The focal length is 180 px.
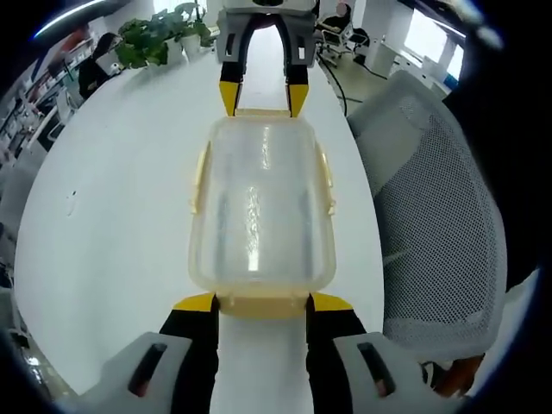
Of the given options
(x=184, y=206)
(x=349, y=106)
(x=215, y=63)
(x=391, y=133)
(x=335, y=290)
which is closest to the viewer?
(x=335, y=290)

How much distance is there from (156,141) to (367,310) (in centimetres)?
44.0

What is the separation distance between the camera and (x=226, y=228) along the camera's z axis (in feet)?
0.56

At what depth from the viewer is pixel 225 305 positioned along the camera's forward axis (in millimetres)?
101

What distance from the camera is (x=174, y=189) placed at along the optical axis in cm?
24.1

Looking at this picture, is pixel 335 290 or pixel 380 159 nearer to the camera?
pixel 335 290

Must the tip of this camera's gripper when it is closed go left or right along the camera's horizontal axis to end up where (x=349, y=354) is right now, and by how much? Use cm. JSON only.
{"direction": "right", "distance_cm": 3.1}

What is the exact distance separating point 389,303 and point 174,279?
0.953ft

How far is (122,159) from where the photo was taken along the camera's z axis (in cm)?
26.5

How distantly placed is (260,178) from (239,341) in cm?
18.5

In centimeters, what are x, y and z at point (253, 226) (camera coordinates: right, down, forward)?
(-1.7, 1.6, 17.0)

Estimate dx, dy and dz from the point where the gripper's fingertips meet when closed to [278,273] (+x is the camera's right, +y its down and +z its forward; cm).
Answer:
(0.8, 0.5, 2.6)

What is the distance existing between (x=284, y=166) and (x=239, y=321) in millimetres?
180

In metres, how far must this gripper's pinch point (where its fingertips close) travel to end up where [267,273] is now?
0.03

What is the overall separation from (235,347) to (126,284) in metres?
0.17

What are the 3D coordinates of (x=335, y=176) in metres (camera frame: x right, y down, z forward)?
(0.098, -0.050, 0.263)

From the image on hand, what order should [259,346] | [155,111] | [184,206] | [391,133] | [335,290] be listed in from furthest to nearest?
1. [155,111]
2. [391,133]
3. [184,206]
4. [335,290]
5. [259,346]

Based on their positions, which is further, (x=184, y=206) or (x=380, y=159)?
(x=380, y=159)

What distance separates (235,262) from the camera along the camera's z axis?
15.5 centimetres

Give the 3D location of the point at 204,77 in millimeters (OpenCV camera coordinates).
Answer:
(-192, -378, 398)

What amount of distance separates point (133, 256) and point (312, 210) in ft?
0.80

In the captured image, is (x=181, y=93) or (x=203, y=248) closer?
(x=203, y=248)

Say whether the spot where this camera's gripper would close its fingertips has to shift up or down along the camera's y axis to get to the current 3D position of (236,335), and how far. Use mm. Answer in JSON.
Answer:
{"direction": "down", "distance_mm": 91}

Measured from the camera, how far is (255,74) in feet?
1.32

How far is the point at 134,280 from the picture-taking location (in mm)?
181

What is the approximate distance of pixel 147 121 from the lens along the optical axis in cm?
31.3

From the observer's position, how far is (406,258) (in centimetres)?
20.0
